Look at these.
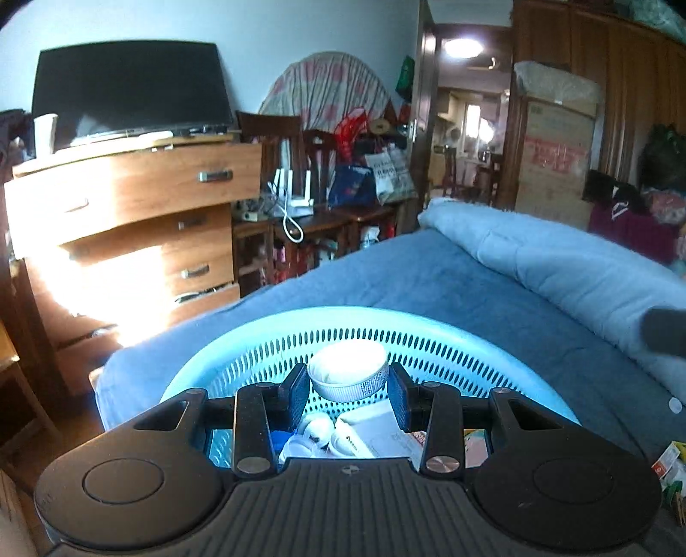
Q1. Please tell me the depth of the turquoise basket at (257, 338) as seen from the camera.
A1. Approx. 30.4 cm

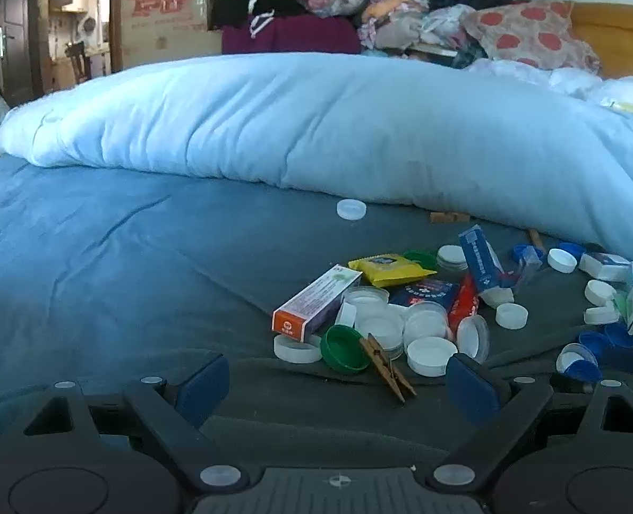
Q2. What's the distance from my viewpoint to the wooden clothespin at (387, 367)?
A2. Approx. 28.5 cm

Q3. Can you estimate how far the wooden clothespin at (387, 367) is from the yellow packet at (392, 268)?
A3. Approx. 11.7 cm

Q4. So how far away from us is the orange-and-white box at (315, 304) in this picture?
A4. Approx. 33.3 cm

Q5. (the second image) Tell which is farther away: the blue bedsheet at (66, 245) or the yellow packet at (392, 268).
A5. The blue bedsheet

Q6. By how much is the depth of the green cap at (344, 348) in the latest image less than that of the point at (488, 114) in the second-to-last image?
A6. 193.5 cm

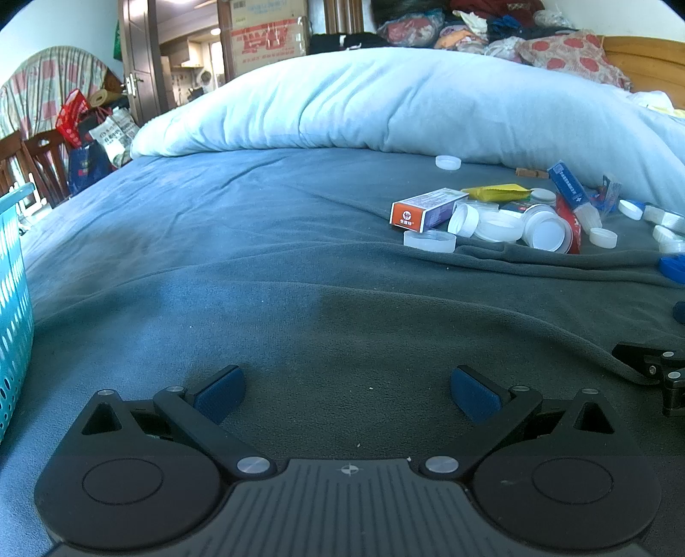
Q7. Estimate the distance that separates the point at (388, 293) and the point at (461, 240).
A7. Approx. 9.8 cm

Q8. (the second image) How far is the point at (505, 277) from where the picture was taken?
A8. Approx. 35.6 cm

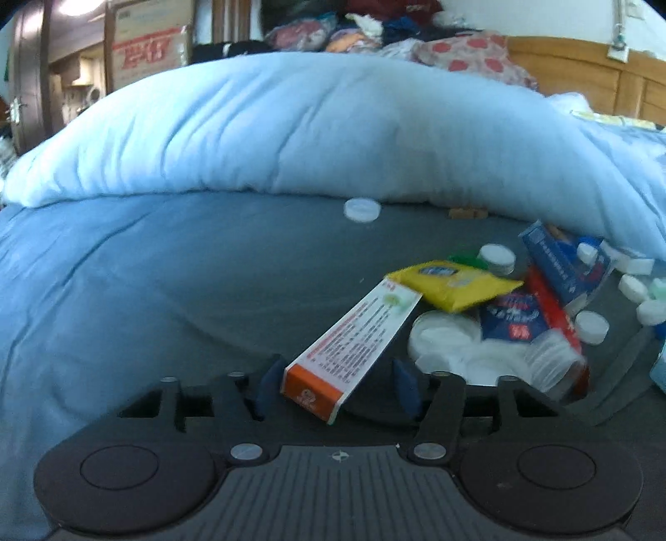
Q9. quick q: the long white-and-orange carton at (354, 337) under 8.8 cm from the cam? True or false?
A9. False

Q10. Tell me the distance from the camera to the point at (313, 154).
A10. Approx. 35.8 cm

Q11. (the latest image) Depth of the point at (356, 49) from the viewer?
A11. Approx. 120.3 cm

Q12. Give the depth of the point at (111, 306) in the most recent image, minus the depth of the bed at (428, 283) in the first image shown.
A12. -56.6 cm

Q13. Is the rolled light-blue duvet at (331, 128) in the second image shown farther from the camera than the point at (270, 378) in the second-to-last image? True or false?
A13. True

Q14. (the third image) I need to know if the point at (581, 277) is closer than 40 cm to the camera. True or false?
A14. True

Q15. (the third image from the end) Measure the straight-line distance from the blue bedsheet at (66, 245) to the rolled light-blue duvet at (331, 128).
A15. Approx. 40.8 cm

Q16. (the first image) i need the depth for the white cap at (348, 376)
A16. Approx. 14.4 cm

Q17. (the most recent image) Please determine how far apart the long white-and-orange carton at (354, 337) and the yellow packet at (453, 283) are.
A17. Approx. 8.2 cm

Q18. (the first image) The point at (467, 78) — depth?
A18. Approx. 217.7 cm

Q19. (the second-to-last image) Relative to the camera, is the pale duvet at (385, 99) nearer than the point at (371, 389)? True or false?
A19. False

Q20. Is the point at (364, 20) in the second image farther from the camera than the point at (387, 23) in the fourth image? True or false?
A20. True

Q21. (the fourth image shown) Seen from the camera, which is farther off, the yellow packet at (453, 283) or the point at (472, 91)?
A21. The point at (472, 91)

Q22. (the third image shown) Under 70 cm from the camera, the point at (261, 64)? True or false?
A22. False

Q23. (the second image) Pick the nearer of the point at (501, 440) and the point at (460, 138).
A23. The point at (501, 440)

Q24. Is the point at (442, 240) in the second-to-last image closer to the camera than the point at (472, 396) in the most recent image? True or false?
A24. False

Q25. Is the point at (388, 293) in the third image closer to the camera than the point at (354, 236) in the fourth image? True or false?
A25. True

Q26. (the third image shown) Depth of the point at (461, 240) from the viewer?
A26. Approx. 24.2 cm

